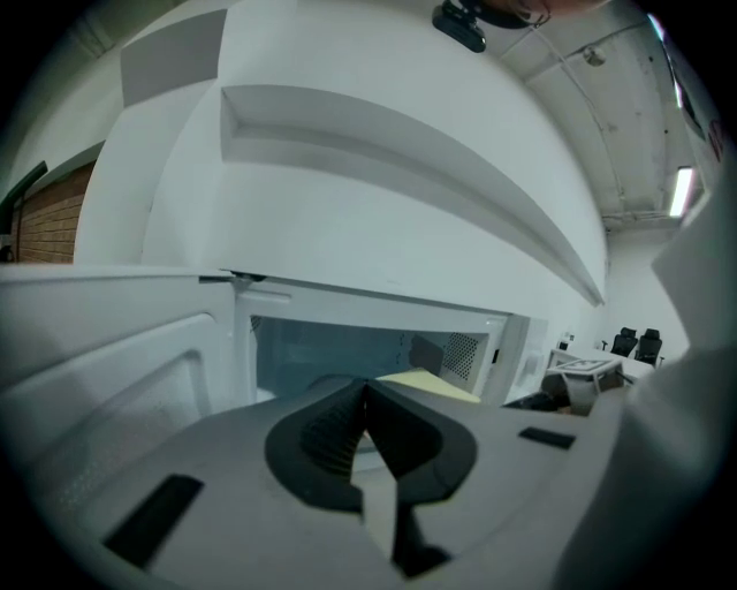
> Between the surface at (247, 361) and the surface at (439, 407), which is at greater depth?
the surface at (247, 361)
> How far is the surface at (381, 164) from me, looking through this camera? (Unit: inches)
19.2 inches
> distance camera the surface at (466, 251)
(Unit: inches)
23.8 inches
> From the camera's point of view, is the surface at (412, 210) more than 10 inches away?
yes
